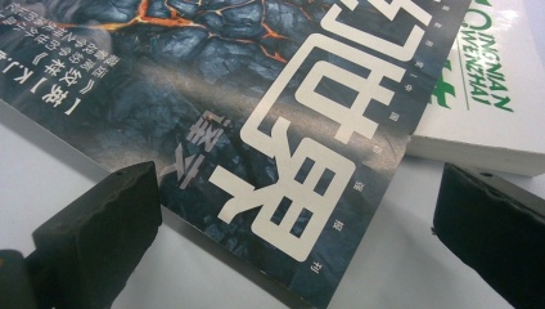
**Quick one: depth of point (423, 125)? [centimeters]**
10.6 cm.

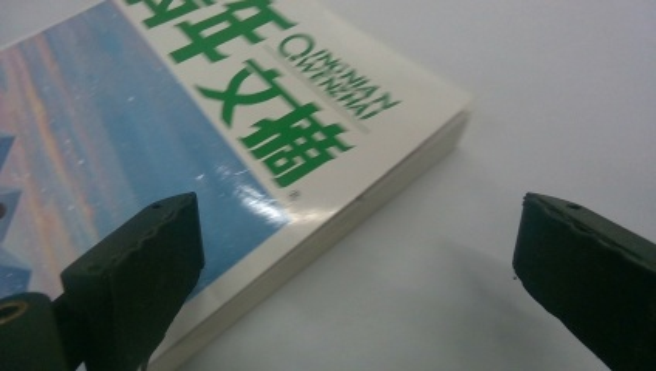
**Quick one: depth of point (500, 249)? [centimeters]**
11.6 cm.

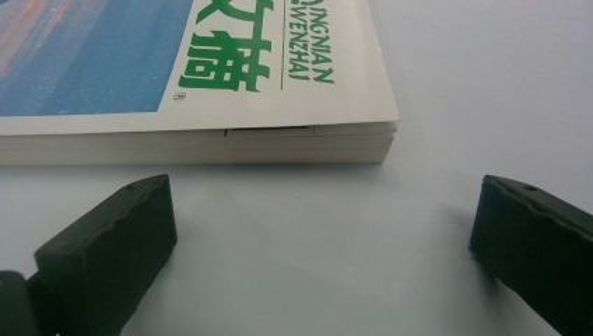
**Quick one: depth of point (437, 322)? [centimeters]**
8.7 cm.

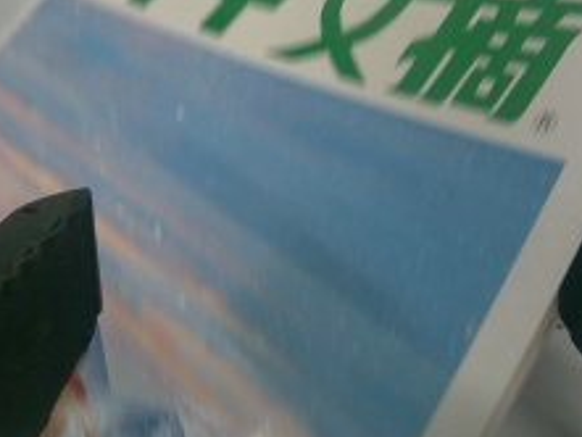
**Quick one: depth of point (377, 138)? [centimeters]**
13.2 cm.

